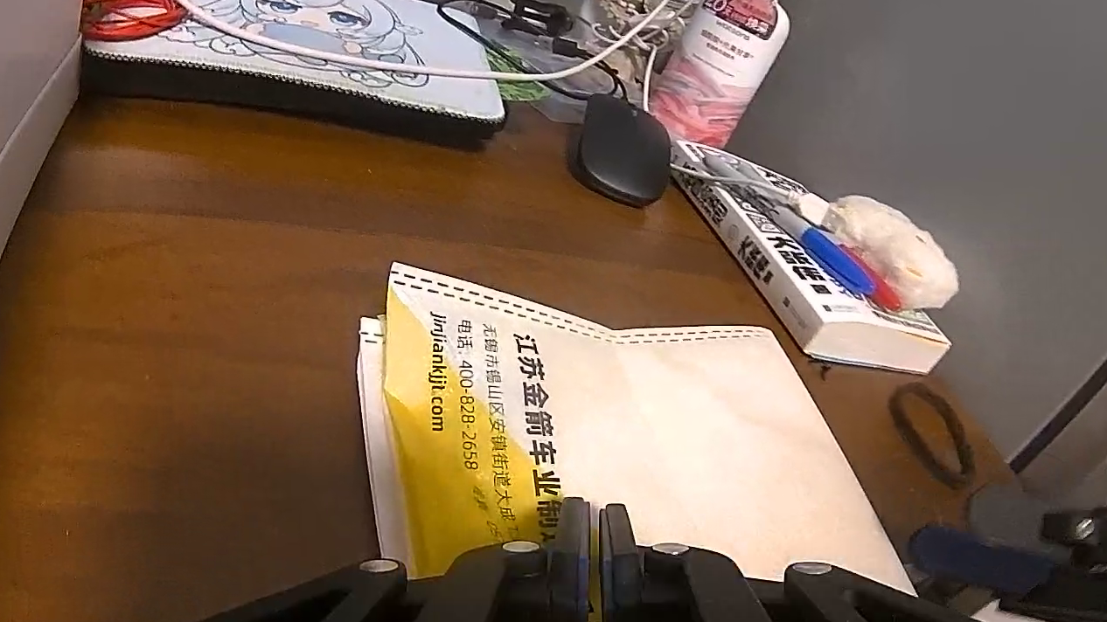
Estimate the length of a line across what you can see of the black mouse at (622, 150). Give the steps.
Physical size ~ 6.2 cm
Edges: (574, 127), (669, 172)
Size in the image = sqrt((669 - 574)**2 + (172 - 127)**2) = 105 px
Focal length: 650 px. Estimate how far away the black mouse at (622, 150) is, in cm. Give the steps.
Distance = focal length * physical size / size in the image = 650 * 6.2 / 105 = 38.4 cm
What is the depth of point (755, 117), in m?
0.545
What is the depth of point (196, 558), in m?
0.121
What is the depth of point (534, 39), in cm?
46.1
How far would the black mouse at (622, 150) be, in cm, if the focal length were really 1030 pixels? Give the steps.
Distance = focal length * physical size / size in the image = 1030 * 6.2 / 105 = 60.8 cm
